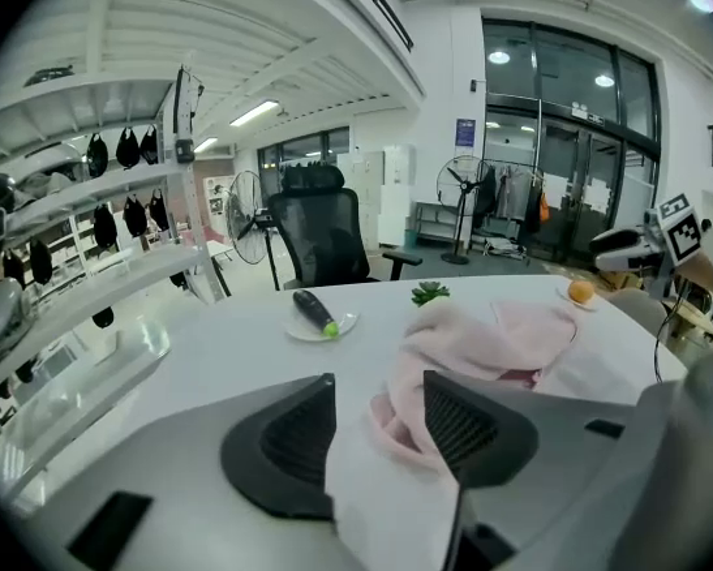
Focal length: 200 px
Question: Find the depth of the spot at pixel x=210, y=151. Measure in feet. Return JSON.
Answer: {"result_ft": 12.9}

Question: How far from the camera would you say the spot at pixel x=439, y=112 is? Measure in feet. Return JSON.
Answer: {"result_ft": 7.6}

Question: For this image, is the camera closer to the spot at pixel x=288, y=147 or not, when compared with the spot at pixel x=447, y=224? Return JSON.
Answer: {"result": false}

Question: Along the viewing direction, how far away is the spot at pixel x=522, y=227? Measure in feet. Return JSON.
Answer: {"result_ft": 8.3}

